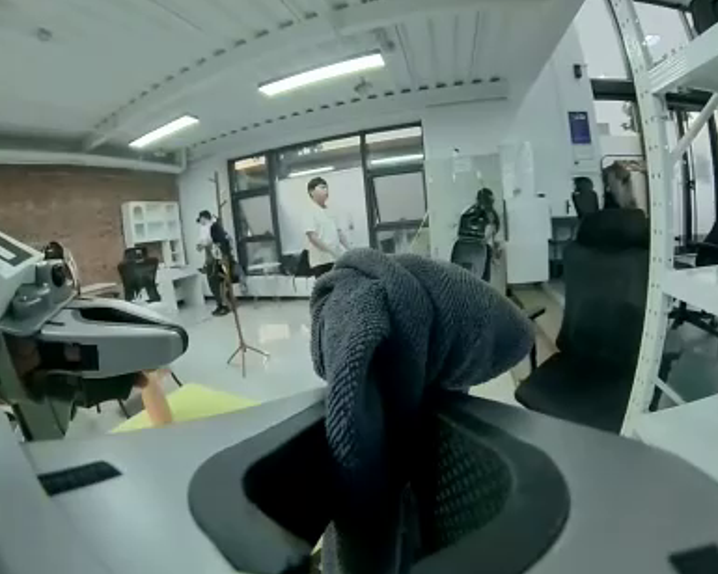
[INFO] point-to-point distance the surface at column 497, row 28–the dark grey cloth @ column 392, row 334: 123.1 inches
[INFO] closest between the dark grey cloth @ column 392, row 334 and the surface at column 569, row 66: the dark grey cloth @ column 392, row 334
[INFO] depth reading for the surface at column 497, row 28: 69.1 inches
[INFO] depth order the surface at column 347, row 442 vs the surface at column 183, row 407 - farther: the surface at column 183, row 407
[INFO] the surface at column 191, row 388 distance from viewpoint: 29.9 inches
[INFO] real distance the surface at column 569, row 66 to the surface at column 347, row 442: 183.9 inches
